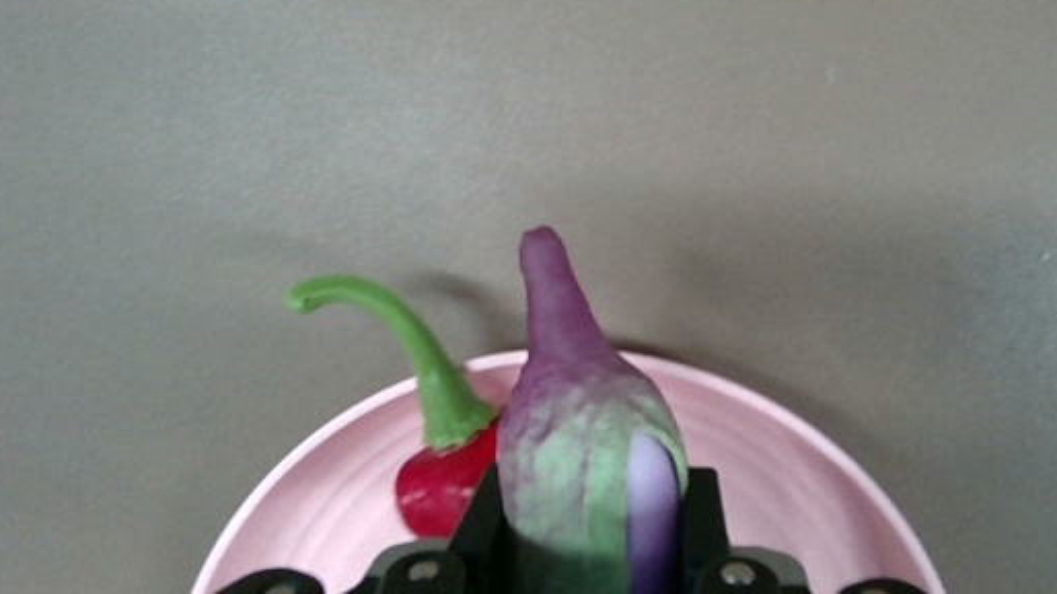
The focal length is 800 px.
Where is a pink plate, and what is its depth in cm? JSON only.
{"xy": [788, 459], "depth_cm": 20.2}
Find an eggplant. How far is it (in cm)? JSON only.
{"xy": [582, 440], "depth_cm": 12.3}
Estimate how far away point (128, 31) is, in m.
0.214
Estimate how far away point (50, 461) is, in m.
0.220
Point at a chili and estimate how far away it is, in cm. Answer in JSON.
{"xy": [443, 449], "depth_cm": 19.0}
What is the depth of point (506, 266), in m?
0.217
